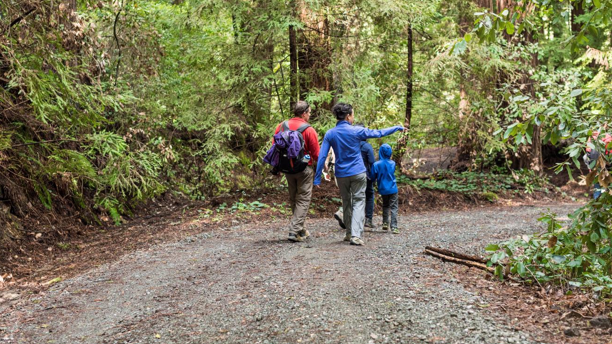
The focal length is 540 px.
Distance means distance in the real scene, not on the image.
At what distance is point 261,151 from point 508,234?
5398mm

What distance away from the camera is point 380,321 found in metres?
4.36

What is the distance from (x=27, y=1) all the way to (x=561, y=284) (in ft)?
25.3

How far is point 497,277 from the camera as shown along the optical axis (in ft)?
18.2

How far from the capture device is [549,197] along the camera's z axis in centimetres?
1522

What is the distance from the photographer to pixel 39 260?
7875mm

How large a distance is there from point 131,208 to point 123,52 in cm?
335

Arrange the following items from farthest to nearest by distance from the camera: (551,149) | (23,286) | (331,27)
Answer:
(551,149) > (331,27) > (23,286)

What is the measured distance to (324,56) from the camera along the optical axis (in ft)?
39.3

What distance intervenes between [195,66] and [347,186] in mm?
5811

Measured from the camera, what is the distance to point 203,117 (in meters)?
11.5

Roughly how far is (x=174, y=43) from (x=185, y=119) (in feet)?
6.68

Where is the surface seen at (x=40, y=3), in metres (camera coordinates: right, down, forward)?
(-3.76, -2.39, 7.70)

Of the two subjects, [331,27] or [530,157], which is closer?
[331,27]

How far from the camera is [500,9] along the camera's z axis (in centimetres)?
1648

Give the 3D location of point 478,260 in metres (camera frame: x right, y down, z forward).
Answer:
(2.06, 1.05, 6.36)

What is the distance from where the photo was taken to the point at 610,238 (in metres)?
5.21

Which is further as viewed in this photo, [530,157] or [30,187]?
[530,157]

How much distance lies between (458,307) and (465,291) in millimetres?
561

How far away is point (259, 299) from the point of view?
5269 mm

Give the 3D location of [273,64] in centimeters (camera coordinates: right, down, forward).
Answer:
(-76, -248, 1237)

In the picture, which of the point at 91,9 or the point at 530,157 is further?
the point at 530,157

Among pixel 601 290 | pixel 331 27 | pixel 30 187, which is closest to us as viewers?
pixel 601 290
